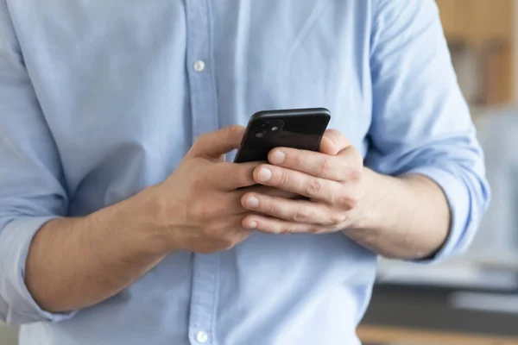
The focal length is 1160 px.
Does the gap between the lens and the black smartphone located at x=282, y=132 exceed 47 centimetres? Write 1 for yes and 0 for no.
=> 1
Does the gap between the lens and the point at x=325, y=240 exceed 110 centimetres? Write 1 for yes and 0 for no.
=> 1
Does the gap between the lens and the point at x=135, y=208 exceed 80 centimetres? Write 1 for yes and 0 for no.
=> 1
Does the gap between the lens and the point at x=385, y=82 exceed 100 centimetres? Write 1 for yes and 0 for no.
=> 1
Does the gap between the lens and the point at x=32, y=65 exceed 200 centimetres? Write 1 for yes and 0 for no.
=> 0
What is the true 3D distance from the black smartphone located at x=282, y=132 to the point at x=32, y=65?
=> The real-world distance between the black smartphone located at x=282, y=132 and the point at x=32, y=65 is approximately 0.373 metres.
